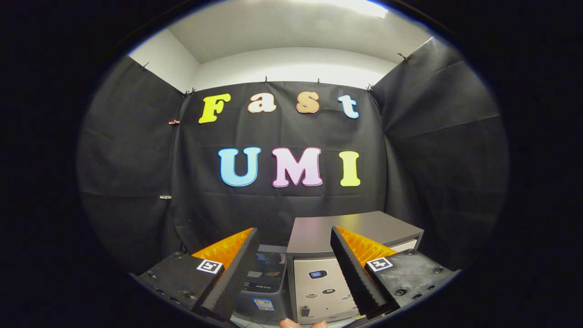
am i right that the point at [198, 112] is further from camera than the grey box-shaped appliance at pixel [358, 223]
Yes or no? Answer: Yes.
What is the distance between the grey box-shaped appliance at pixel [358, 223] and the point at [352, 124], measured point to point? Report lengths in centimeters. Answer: 94.4 cm.
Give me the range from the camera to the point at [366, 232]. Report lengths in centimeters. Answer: 36.7 cm.
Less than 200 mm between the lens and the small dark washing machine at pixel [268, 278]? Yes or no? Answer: No.
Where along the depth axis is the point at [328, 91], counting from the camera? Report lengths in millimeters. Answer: 1143 mm.
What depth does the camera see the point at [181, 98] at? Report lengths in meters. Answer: 0.985 m.
